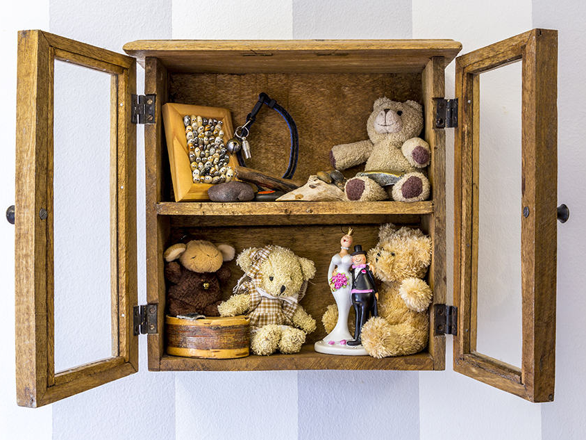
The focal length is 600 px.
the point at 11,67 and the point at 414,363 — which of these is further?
the point at 11,67

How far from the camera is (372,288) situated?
1124 millimetres

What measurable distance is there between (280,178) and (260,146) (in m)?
0.12

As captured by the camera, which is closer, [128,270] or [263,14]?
[128,270]

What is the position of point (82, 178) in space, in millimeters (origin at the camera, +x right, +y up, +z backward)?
(-413, 80, -1180)

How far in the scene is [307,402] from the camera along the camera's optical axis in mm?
1336

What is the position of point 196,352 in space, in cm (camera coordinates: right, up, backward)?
(-18, -24, -111)

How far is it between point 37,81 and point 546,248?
31.5 inches

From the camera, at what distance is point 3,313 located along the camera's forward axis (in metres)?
1.30

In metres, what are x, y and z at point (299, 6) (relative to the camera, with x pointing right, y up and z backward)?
(0.01, 0.47, -1.32)

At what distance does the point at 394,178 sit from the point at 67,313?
666 mm

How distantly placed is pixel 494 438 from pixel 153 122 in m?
0.98

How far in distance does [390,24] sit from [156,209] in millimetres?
657

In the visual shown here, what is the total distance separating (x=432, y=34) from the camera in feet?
4.29

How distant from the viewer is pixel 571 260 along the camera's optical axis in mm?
1293

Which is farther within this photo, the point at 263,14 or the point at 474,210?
the point at 263,14

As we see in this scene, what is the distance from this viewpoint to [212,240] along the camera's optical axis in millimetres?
1259

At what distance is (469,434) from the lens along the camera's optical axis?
132cm

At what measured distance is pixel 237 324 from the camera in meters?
1.11

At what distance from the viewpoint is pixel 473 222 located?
1.08m

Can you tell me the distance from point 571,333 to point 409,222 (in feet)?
1.43
